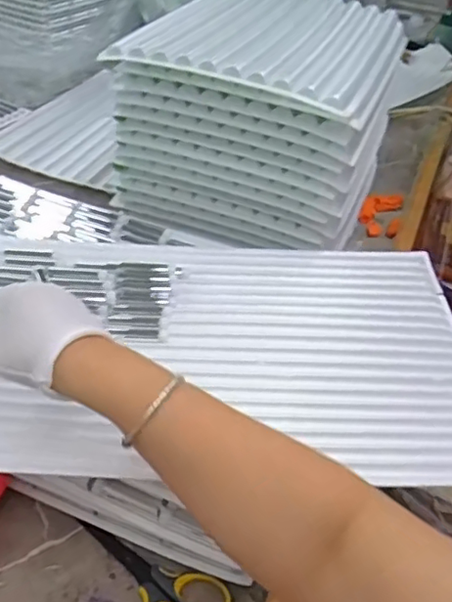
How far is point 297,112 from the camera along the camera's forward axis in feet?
2.18

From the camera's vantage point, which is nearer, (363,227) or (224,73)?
(224,73)

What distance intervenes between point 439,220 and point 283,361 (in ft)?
3.37

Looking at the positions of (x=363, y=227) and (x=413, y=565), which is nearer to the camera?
(x=413, y=565)

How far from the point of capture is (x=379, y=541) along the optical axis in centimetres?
31.5

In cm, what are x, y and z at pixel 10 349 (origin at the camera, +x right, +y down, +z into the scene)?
(-15.1, 3.4, 40.7)

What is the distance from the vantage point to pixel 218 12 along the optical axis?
810 millimetres

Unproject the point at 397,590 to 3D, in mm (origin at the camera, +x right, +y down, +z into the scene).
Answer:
(87, 147, 295)

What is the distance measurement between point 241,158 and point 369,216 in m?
0.36

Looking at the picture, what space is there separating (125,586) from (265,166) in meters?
0.49

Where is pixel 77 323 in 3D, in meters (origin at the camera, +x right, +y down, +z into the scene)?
(-0.107, 0.017, 0.422)

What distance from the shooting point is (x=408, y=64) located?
5.544ft

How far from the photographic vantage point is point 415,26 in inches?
71.99

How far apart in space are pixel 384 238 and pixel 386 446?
0.54 metres

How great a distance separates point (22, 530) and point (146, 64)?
1.685 ft

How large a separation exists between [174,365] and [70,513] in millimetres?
164

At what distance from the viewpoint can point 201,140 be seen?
2.391 ft

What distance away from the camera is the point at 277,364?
554 mm

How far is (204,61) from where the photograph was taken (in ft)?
2.16

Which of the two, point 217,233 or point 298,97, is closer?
point 298,97

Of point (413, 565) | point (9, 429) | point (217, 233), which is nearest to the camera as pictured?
point (413, 565)

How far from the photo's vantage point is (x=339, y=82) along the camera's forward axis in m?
0.66

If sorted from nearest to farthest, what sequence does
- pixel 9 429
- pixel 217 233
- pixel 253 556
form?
pixel 253 556
pixel 9 429
pixel 217 233
